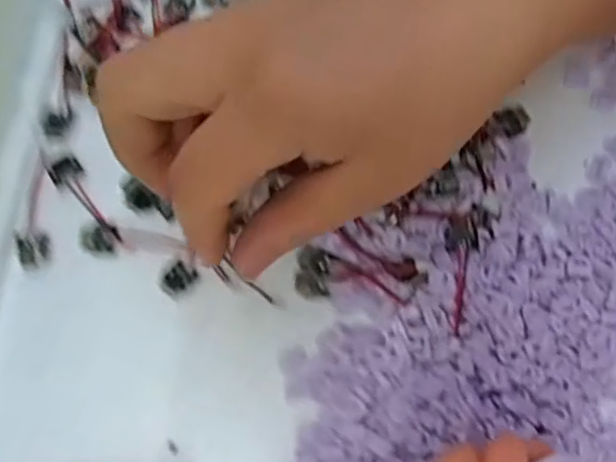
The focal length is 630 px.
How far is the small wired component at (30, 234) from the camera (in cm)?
24.9
